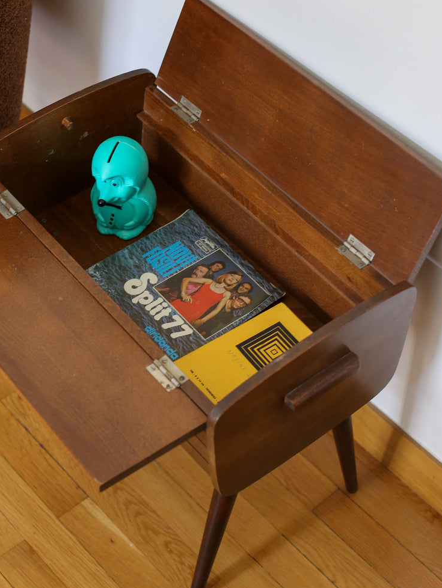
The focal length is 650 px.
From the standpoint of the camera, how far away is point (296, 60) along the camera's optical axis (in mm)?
1008

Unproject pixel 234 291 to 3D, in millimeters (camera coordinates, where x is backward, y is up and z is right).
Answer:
(-1068, 3, 23)

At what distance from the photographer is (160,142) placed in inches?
46.0

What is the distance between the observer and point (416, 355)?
1165mm

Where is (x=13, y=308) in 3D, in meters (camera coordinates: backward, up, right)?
(-0.88, -0.02, -0.28)

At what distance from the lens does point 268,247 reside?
1078 mm

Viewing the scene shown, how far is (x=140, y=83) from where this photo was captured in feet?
3.74

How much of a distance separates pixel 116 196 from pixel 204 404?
0.41m

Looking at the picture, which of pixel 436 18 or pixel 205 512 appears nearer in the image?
pixel 436 18

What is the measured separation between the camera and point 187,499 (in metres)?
1.29

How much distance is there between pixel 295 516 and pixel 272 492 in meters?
0.06

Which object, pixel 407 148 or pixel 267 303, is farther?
pixel 267 303

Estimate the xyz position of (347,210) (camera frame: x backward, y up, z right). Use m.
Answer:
(-0.96, 0.12, 0.19)

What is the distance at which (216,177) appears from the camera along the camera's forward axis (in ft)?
3.58

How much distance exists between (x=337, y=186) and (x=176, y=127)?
1.06ft

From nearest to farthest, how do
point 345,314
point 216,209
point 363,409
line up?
1. point 345,314
2. point 216,209
3. point 363,409

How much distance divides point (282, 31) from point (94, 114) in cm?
34

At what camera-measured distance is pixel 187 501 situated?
1.28 metres

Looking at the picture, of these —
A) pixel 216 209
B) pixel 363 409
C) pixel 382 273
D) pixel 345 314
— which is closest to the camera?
pixel 345 314

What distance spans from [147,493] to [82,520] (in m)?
0.13

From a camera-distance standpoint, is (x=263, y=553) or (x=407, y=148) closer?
(x=407, y=148)

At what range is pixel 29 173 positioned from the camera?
3.59ft

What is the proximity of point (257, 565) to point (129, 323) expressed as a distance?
0.61 meters
